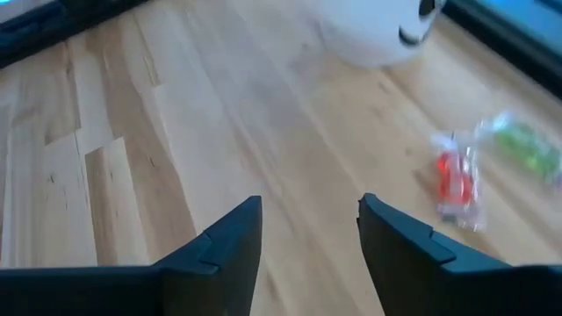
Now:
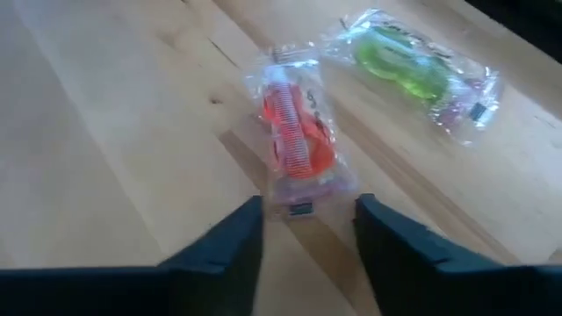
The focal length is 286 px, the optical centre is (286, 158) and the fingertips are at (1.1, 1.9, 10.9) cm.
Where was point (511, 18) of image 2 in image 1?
out of view
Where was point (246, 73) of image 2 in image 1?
[429, 140]
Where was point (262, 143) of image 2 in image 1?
[435, 179]
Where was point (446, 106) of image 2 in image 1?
[556, 178]
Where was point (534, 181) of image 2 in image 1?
out of view
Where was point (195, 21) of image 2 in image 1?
[392, 103]
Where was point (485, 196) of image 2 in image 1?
out of view
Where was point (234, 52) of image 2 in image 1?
[419, 126]
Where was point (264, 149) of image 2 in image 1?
[436, 183]
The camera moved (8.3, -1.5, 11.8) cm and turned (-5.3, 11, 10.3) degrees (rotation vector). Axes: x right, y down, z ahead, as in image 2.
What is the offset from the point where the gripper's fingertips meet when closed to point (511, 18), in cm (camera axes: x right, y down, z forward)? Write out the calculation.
In image 1: out of view, so can't triangulate
Depth: about 13.3 cm
Right of the camera: about 10.6 cm
Down from the camera: about -6.6 cm
From the fingertips = (right, down, depth) - fingertips = (10.6, -6.6, 13.3) - (1.1, 1.9, 10.9) = (9.5, -8.5, 2.4) cm
Between the fingers? no
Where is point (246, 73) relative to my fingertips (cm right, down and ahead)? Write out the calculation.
In image 1: (429, 140)
Lens distortion: small
With the camera's turn undone = (429, 140) rotated by (5.3, -11, -10.3) degrees = (360, 96)
Shift in x = 360 - 246 = 114 px
Pixels from centre = 360 - 286 = 74 px
Depth = (focal length * move right - pixels from centre * move ahead) / shift = (286 * 8.3 - 74 * 11.8) / 114 = (2373.8 - 873.2) / 114 = 1500.6 / 114 = 13.2 cm
Right of the camera = (x - centre x) * depth / focal length = (246 - 286) * 13.2 / 286 = -1.8 cm
Down from the camera = (y - centre y) * depth / focal length = (73 - 158) * 13.2 / 286 = -3.9 cm
From the fingertips = (right, down, depth) - fingertips = (-1.8, -3.9, 13.2) - (1.1, 1.9, 10.9) = (-2.9, -5.8, 2.3) cm
Between the fingers? no
